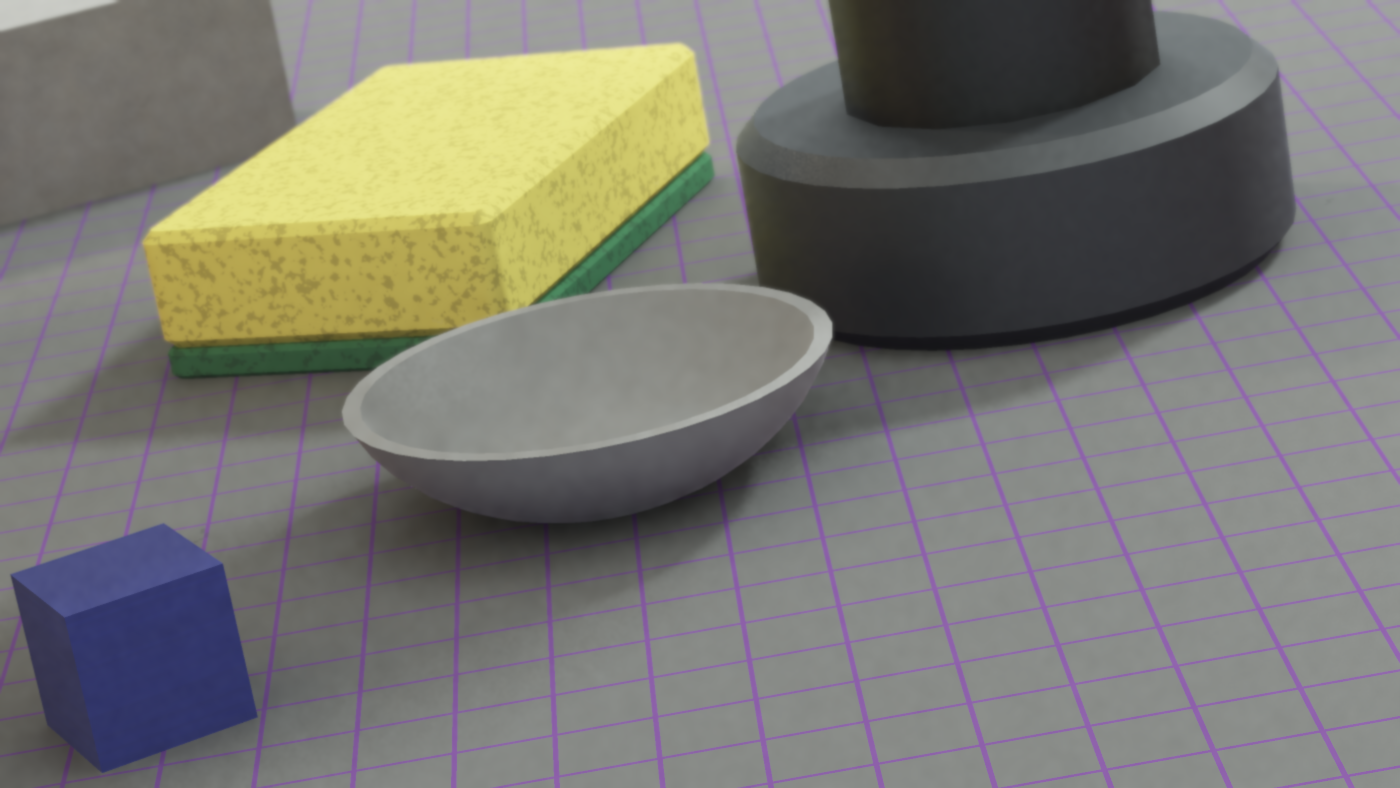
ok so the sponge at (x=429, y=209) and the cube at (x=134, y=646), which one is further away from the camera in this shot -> sponge
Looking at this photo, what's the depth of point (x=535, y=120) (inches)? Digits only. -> 29.4
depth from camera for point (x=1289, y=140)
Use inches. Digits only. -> 29.6
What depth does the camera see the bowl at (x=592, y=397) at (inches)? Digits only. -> 25.9
